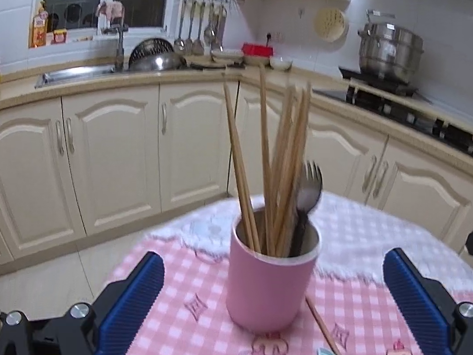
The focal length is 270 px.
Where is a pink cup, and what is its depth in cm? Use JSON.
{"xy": [270, 283], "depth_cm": 20.9}
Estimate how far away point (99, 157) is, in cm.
96.1
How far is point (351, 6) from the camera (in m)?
1.320
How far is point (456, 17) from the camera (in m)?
0.939
